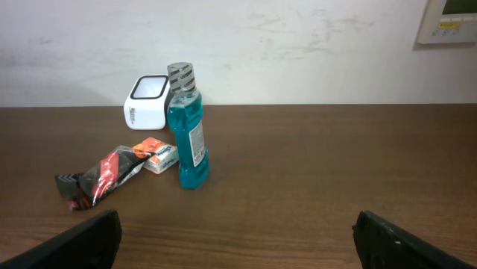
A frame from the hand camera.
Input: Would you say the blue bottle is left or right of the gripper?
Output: Left.
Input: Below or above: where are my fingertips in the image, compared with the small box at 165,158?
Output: Below.
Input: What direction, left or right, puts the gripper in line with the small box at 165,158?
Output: Left.
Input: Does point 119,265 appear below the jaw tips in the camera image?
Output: Yes.
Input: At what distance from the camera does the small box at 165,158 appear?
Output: 39.0 centimeters.
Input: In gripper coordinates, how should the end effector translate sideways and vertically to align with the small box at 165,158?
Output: Left: 11.7 centimeters / down: 12.6 centimeters.
